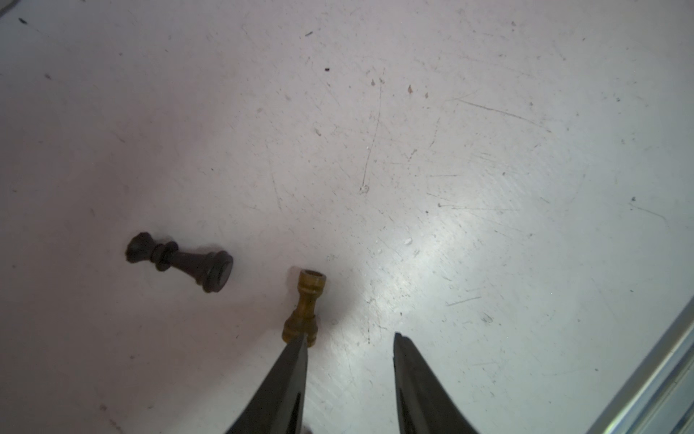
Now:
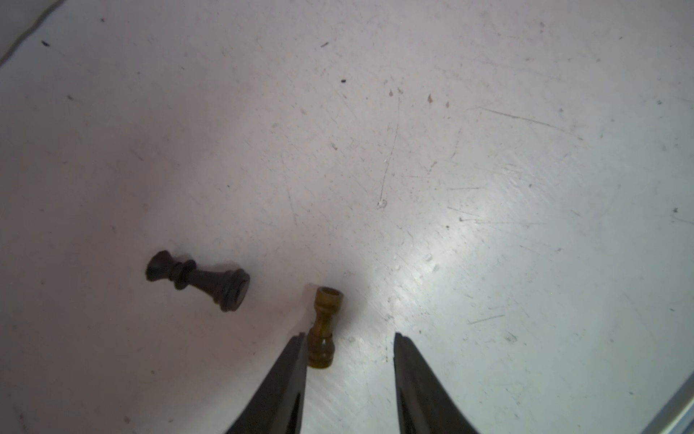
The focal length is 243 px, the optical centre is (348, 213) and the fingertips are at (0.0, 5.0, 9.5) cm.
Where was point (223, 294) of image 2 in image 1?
[205, 276]
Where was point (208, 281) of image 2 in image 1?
[190, 263]
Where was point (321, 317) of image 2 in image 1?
[304, 298]
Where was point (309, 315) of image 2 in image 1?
[292, 297]
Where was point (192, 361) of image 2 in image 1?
[173, 345]
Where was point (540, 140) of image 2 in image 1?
[513, 131]
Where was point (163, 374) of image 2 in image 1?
[143, 358]
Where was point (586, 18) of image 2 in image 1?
[552, 20]
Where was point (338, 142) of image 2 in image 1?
[321, 128]
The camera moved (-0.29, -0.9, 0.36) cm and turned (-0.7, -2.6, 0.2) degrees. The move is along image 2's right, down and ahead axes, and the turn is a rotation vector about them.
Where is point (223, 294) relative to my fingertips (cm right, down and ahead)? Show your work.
Same point in image 1: (205, 276)
Lens distortion: small
Corrected for the turn = (205, 276) rotated by (0.7, 2.6, -0.2) degrees = (220, 272)
Parallax in y = 272 − 294 = -22 px
Pixels from centre = 272 − 213 = 59 px
Depth = (focal length × move down − pixels from centre × move ahead) ÷ parallax = (243 × (-0.9) − 59 × 0.36) ÷ (-22) = (-218.7 − 21.24) ÷ (-22) = -239.94 ÷ (-22) = 10.9 cm
Right of the camera ≈ -5.6 cm
Down from the camera ≈ 3.4 cm
Offset = (right, down, depth) − fingertips = (-5.6, 3.4, 10.9) − (0.0, 5.0, 9.5) = (-5.6, -1.6, 1.4) cm
Is that point where the fingertips would close? no
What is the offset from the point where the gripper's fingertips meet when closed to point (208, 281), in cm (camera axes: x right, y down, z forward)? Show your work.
Same point in image 1: (190, 263)
Lens distortion: small
Corrected for the turn = (190, 263) rotated by (0.7, 2.6, -0.2) degrees = (206, 259)
Parallax in y = 259 − 281 = -22 px
Pixels from centre = 259 − 213 = 46 px
Depth = (focal length × move down − pixels from centre × move ahead) ÷ parallax = (243 × (-0.9) − 46 × 0.36) ÷ (-22) = (-218.7 − 16.56) ÷ (-22) = -235.26 ÷ (-22) = 10.7 cm
Right of the camera ≈ -6.1 cm
Down from the camera ≈ 2.8 cm
Offset = (right, down, depth) − fingertips = (-6.1, 2.8, 10.7) − (0.0, 5.0, 9.5) = (-6.1, -2.2, 1.2) cm
Is that point where the fingertips would close? no
